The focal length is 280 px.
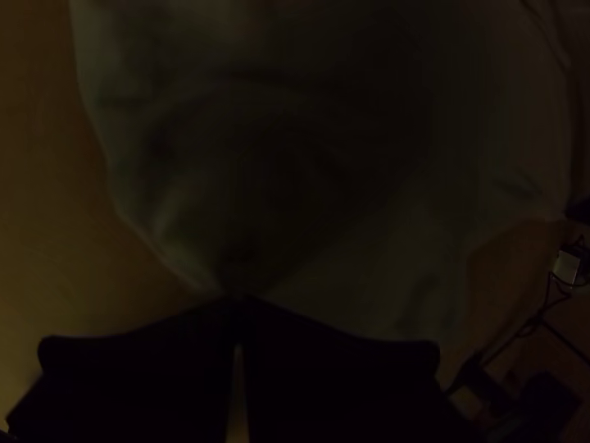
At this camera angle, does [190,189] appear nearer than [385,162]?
Yes

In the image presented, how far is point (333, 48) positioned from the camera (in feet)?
0.386

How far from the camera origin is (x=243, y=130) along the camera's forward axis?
0.101 m

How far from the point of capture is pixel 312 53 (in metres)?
0.114

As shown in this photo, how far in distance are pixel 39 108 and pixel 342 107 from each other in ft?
0.435

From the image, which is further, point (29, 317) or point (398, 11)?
point (398, 11)

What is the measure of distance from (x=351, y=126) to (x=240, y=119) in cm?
4.9

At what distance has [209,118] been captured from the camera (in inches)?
3.84

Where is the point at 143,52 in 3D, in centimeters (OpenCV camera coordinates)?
(-5.8, -7.0, 8.9)

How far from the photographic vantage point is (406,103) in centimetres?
14.0

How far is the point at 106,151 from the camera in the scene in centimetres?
9.4

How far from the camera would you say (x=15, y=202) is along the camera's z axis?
7.8cm

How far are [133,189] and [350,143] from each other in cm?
9.3

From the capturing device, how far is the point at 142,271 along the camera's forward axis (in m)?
0.110

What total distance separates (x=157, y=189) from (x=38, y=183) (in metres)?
0.056

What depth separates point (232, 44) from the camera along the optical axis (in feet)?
0.330

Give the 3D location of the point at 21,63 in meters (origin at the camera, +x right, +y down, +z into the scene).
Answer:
(-0.113, -0.072, 0.063)

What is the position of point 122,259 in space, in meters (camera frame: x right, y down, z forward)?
(-0.074, 0.017, 0.106)

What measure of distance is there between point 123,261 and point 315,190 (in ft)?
0.290

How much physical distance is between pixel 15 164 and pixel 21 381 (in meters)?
0.138
